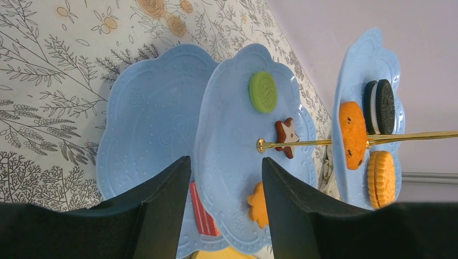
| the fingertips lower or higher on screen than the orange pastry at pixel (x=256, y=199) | Higher. |
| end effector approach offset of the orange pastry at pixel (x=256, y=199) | 0.9 cm. |
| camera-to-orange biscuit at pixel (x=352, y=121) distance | 14.3 cm. |
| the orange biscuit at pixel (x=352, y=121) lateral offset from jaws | Right 7.8 cm. |
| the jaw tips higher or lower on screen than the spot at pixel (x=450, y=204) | Higher. |
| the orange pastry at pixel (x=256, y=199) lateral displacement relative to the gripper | Right 2.7 cm. |
